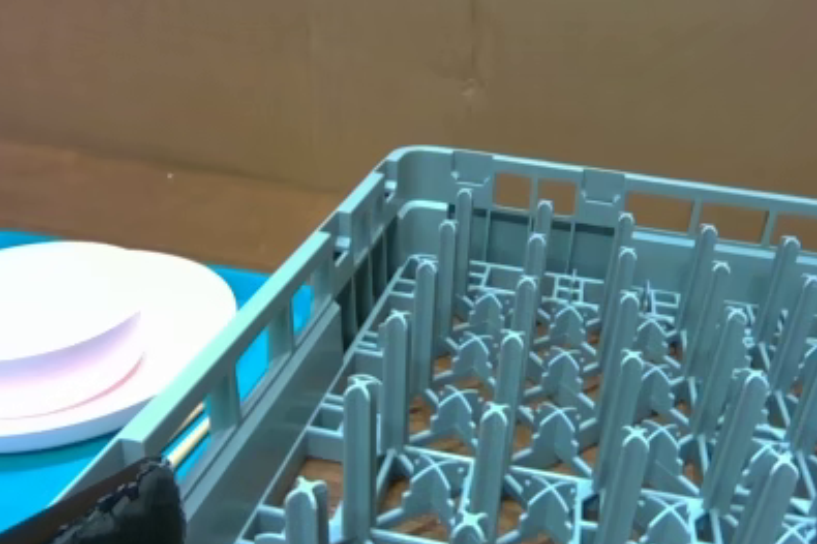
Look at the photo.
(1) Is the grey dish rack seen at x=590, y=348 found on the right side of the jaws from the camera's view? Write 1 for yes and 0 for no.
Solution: 1
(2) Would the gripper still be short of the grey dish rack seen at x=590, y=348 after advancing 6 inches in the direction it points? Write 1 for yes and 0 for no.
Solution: 1
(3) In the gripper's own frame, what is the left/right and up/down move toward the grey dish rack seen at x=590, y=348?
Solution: 2.2 inches to the right, 6.4 inches down
